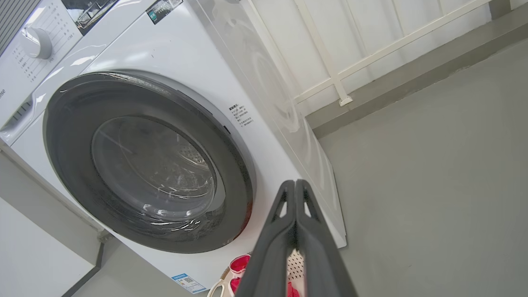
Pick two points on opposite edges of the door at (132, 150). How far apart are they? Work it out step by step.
Physical size ≈ 45.3 cm
Opposite edges: (54, 95), (242, 229)
Size in the image = sqrt((242 - 54)^2 + (229 - 95)^2) = 231 px
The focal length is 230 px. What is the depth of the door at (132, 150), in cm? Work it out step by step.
Distance from the camera = focal length * physical size / size in the image = 230 * 45.3 / 231 = 45.1 cm
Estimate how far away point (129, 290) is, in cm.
107.9
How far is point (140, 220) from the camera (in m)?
0.601
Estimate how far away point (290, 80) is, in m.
1.272
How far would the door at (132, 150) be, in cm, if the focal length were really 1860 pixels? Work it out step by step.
Distance from the camera = focal length * physical size / size in the image = 1860 * 45.3 / 231 = 364.8 cm
